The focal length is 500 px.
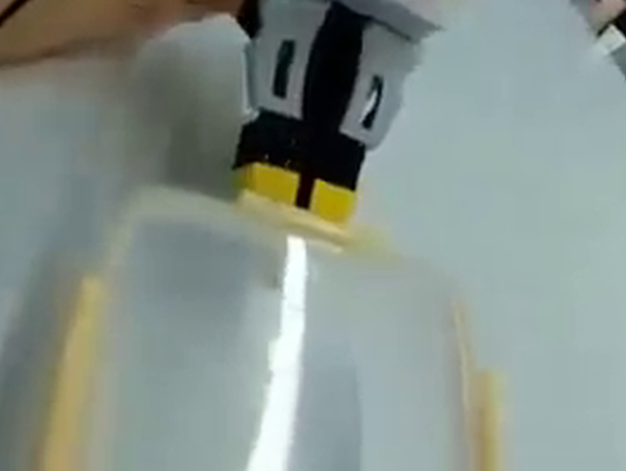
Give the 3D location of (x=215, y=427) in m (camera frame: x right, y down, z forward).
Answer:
(-0.042, 0.081, 0.197)

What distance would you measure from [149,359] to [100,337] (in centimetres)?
2.4

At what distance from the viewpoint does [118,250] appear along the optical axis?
0.222m

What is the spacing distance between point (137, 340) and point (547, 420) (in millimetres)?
266

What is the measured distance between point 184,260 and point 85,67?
15.2 centimetres

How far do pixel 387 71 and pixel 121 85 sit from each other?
16.3 cm

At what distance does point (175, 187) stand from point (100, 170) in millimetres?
42

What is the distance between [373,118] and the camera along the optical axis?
215 mm

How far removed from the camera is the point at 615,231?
519 mm

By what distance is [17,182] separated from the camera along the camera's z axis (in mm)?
216

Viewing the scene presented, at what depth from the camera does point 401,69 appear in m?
0.218

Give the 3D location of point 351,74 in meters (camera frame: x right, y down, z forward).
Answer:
(0.017, -0.073, 0.214)

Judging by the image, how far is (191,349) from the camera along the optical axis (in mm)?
212

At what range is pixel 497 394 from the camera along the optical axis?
28.3 cm

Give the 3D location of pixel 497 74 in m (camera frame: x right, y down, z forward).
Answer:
(0.230, -0.214, 0.579)

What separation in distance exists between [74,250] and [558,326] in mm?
343

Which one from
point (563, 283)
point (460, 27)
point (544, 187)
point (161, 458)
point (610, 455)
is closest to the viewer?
point (161, 458)

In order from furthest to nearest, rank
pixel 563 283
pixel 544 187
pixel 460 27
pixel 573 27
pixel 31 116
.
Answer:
1. pixel 573 27
2. pixel 460 27
3. pixel 544 187
4. pixel 563 283
5. pixel 31 116

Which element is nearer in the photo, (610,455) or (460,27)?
(610,455)

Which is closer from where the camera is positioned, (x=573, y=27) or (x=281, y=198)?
(x=281, y=198)

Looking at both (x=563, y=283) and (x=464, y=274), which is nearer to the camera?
(x=464, y=274)

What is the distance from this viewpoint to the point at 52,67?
266mm

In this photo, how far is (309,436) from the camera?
213 millimetres
